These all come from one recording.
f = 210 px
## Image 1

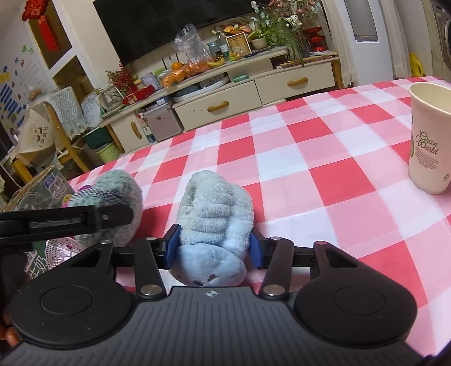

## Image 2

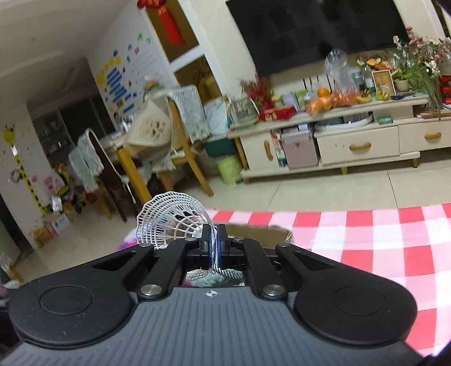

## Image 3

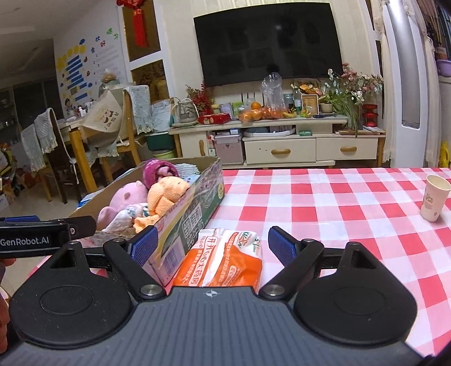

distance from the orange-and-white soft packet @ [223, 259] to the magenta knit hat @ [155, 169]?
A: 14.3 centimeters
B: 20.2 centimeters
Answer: B
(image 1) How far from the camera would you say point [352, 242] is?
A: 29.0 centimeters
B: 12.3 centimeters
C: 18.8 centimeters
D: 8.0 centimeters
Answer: B
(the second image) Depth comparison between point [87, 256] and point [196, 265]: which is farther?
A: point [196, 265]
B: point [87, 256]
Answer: B
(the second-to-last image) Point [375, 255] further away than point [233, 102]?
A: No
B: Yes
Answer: A
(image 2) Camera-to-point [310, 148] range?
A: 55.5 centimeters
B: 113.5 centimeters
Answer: B
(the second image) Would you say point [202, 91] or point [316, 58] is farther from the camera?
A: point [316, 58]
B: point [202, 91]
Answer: B
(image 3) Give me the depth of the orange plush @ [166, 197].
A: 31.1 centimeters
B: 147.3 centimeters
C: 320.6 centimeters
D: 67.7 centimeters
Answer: A
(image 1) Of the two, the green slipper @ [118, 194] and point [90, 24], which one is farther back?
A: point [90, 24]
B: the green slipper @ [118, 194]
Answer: A
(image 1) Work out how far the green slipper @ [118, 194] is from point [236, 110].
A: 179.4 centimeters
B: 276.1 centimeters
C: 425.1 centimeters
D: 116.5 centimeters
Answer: D
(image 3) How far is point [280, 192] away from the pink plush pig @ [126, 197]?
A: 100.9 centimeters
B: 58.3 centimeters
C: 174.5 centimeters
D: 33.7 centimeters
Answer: D
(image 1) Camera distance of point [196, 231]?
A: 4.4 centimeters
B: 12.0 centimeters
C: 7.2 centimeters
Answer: B
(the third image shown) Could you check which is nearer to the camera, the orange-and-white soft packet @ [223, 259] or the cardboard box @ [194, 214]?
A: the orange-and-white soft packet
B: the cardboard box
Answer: A
